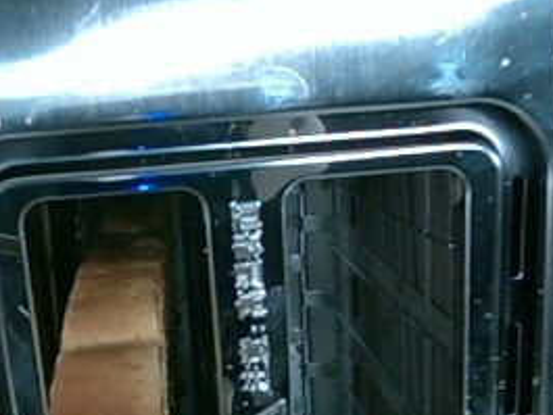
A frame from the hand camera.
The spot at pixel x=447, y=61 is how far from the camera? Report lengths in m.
0.158 m
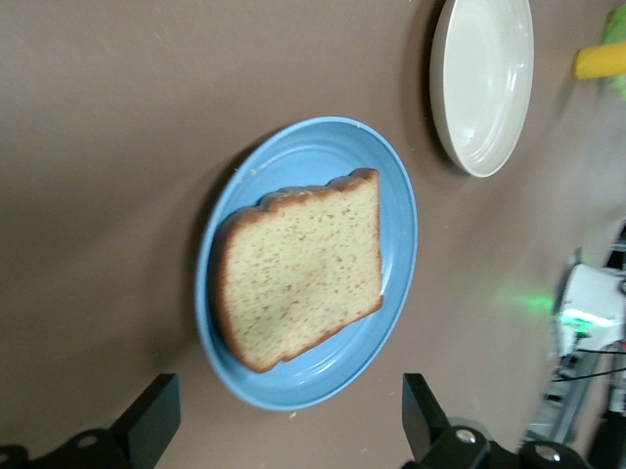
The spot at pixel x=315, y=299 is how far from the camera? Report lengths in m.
0.263 m
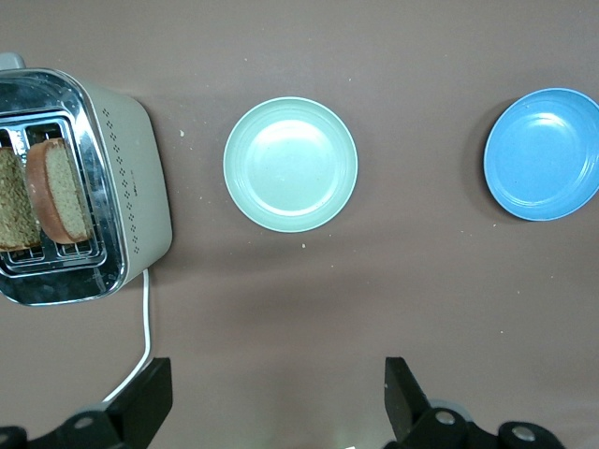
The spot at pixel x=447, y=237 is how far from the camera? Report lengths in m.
0.587 m
